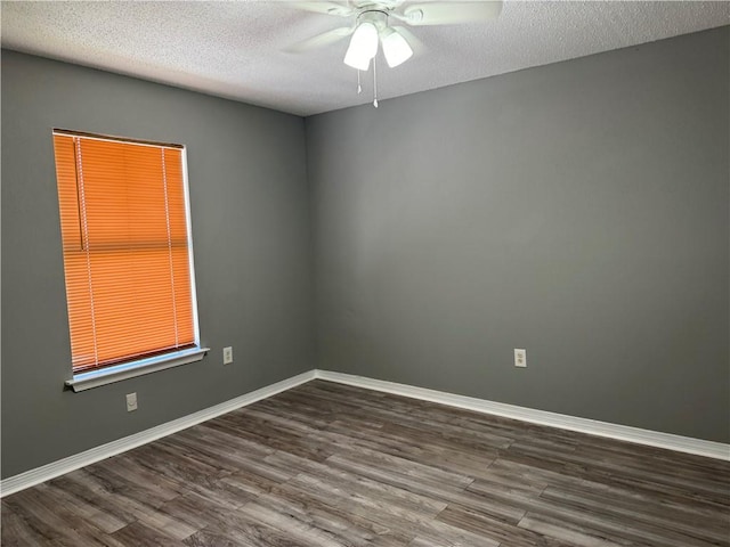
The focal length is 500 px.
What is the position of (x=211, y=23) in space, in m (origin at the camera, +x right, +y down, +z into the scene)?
(-0.71, -1.16, 2.33)

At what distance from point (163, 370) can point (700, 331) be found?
327 cm

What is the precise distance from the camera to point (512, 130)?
3.31 meters

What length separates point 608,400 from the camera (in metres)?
3.08

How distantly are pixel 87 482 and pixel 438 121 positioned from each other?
10.3 ft

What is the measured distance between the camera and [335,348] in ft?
14.4

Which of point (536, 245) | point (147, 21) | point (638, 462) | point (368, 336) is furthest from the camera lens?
point (368, 336)

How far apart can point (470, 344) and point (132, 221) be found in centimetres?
243

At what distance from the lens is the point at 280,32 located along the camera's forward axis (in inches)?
96.6

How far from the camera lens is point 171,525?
2.32 m

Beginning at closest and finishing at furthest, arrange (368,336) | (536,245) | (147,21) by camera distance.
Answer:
(147,21), (536,245), (368,336)

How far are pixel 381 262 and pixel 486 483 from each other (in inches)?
75.8

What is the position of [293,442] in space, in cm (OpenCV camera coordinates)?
(-45, 107, 319)

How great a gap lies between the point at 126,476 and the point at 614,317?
117 inches

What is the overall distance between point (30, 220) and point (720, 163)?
369 cm

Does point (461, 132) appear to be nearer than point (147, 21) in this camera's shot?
No

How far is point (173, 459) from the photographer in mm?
2988

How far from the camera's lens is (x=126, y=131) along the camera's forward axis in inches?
123

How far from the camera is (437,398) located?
3811mm

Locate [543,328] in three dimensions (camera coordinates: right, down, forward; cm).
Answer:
(117, 36, 329)

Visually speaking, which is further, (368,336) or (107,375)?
(368,336)

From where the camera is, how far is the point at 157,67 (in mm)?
2973

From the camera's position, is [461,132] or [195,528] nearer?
[195,528]
